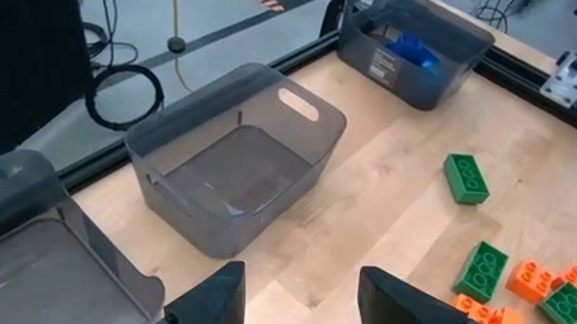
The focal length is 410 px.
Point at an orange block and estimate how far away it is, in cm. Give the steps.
Location: (526, 283)
Endpoints: (520, 296), (540, 267)
Span in the image = √((540 − 520)² + (296 − 267)²) = 35 px
True span ≈ 3.8 cm
Distance = focal length × true span / span in the image = 410 × 3.8 / 35 = 44.5 cm
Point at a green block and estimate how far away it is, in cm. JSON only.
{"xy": [468, 184], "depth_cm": 48.4}
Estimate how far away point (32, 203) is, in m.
0.38
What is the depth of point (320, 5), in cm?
249.0
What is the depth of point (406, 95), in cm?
59.3
